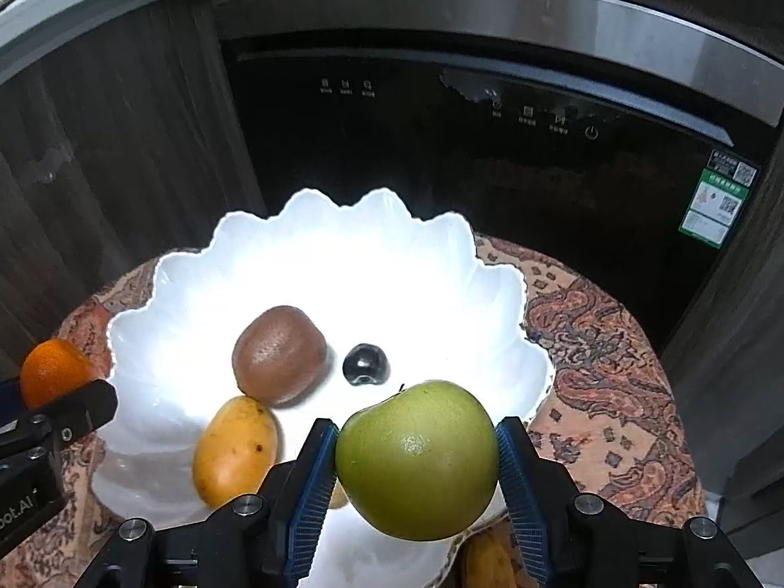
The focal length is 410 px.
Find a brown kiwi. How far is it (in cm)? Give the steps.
Position in the image: (280, 353)
Edges: (249, 324), (305, 390)
Size in the image = √((305 − 249)² + (390 − 324)²) = 87 px
Actual size ≈ 5.4 cm
Distance = focal length × actual size / size in the image = 410 × 5.4 / 87 = 25.4 cm
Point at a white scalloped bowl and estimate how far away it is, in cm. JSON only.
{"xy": [379, 275], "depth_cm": 29.9}
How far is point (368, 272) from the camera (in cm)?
30.1
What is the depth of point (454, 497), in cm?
9.8
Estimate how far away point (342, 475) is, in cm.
10.8
